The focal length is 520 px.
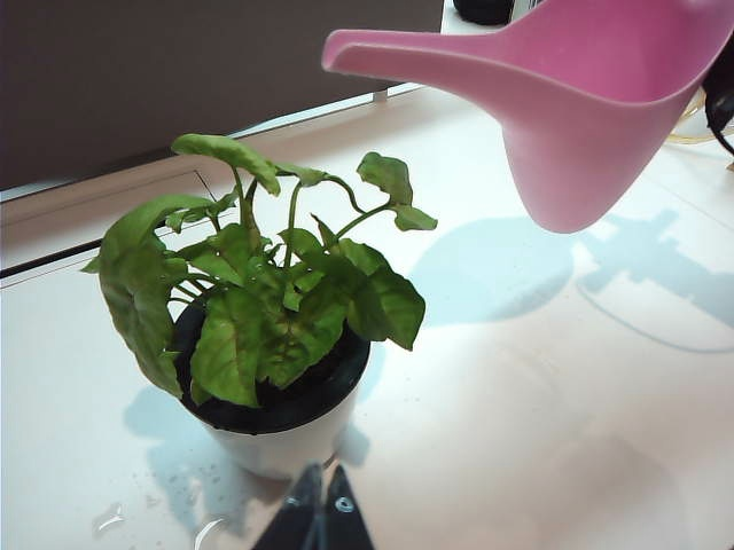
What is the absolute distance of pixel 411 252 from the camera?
59.5 cm

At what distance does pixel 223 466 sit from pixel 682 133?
0.784m

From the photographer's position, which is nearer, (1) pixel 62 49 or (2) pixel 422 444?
(2) pixel 422 444

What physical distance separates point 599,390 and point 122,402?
1.388ft

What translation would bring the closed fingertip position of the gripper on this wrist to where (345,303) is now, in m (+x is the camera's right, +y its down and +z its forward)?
(-0.007, -0.024, 0.181)

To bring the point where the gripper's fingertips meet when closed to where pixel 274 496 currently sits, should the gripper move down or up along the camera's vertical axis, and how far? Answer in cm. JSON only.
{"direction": "down", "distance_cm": 13.1}

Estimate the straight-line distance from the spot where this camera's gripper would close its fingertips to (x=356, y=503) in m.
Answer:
0.334

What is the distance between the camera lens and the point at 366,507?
398mm

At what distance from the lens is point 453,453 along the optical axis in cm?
42.9

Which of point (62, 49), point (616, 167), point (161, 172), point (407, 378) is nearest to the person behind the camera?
point (616, 167)

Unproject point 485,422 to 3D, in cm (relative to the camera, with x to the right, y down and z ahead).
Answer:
(9.4, 12.6, 44.9)

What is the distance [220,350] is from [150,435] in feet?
0.805

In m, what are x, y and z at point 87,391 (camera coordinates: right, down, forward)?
(-0.254, 0.101, 0.461)

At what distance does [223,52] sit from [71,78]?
0.171 m

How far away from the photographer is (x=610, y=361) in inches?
19.54

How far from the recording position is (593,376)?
1.589ft

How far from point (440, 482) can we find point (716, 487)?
21.9cm

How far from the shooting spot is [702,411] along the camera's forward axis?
0.461 meters

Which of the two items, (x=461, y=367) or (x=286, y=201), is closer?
(x=461, y=367)

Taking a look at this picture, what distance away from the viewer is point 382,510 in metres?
0.396

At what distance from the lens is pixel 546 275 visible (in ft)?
1.884

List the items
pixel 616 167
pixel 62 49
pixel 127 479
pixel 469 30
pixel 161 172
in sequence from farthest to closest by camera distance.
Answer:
pixel 469 30 → pixel 161 172 → pixel 62 49 → pixel 127 479 → pixel 616 167

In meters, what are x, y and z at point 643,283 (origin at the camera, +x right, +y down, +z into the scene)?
(0.290, 0.008, 0.569)

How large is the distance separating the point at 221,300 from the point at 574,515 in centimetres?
31.4

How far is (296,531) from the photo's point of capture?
0.262 feet

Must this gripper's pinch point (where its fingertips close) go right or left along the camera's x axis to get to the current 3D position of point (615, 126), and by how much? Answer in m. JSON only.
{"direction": "right", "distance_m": 0.154}
